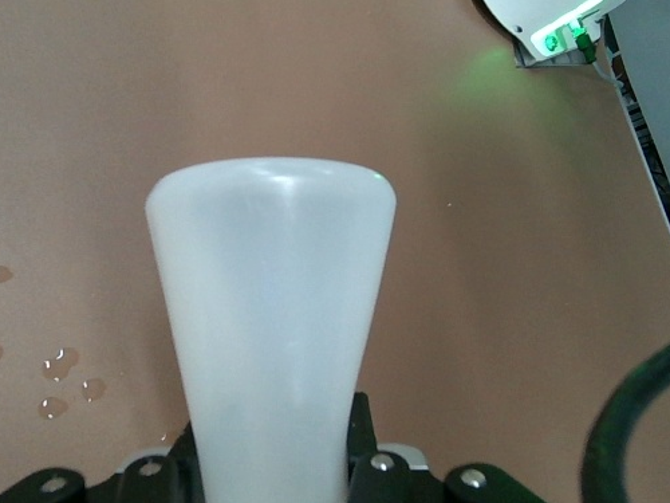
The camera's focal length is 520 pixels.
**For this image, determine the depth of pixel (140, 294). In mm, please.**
302 millimetres

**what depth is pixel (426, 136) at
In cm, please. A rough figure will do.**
46 centimetres

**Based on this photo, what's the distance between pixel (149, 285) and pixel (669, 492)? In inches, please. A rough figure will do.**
22 inches

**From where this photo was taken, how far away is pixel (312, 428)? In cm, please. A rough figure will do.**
13 centimetres

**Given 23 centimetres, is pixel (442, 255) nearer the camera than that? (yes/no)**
no

